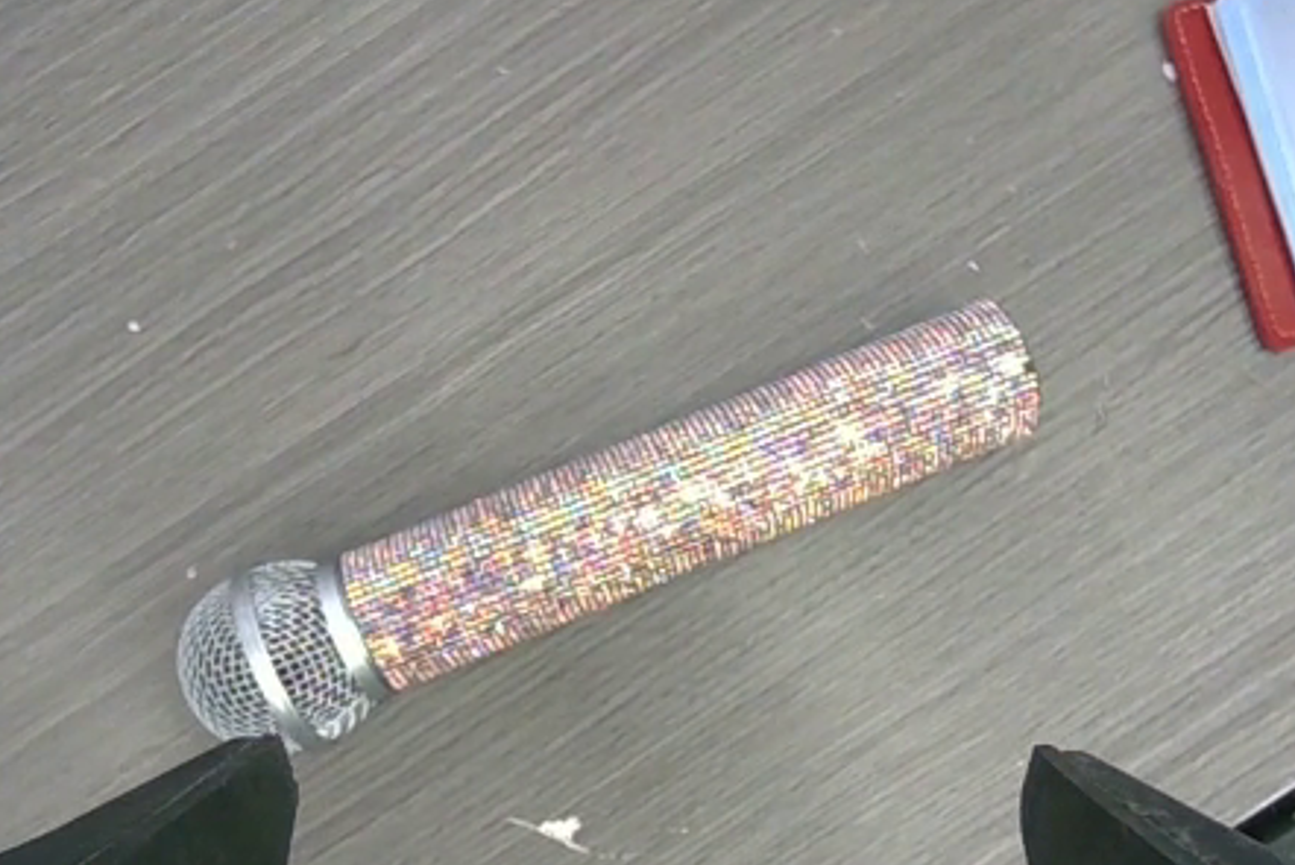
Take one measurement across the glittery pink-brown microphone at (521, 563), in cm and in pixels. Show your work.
Actual size ≈ 22.6 cm
Opposite edges: (189, 696), (1029, 360)
Size in the image = √((1029 - 189)² + (696 - 360)²) = 905 px
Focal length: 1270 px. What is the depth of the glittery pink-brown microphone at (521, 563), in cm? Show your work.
Depth = focal length × actual size / size in the image = 1270 × 22.6 / 905 = 31.7 cm
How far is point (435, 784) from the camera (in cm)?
35.6
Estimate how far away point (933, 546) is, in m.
0.357
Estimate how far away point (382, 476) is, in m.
0.359
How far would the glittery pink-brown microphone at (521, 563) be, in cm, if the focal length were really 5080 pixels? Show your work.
Depth = focal length × actual size / size in the image = 5080 × 22.6 / 905 = 126.9 cm
